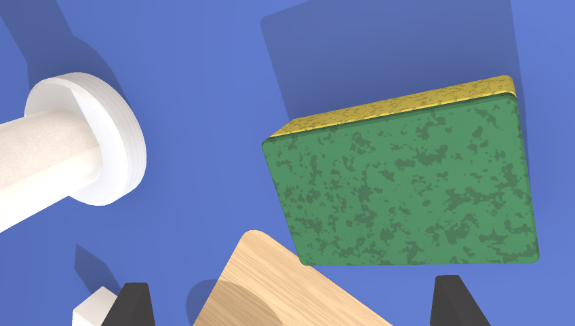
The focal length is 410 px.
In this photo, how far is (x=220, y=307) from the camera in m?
0.304

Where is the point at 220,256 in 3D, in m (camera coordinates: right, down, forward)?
(-0.046, 0.064, 0.283)

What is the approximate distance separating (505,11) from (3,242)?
1.494ft

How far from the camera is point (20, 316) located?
451 millimetres

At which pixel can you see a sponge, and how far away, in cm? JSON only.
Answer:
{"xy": [409, 180], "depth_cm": 16.7}

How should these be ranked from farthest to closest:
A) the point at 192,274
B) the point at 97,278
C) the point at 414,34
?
the point at 97,278 → the point at 192,274 → the point at 414,34

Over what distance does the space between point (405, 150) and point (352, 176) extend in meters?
0.026

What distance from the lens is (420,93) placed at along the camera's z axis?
183 mm

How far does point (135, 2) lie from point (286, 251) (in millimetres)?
169

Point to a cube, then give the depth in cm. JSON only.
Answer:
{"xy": [93, 308], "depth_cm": 33.9}

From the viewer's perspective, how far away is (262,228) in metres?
0.258

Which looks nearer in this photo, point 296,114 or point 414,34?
point 414,34

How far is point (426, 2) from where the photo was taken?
0.172 meters

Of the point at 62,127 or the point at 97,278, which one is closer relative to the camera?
the point at 62,127

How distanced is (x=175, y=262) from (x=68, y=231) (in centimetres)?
11.2

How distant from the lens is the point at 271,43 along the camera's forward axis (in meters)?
0.207

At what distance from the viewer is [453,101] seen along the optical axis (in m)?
0.156

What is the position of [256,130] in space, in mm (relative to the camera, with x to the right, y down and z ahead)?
(-17, -18, 231)

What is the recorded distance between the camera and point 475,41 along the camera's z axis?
170mm
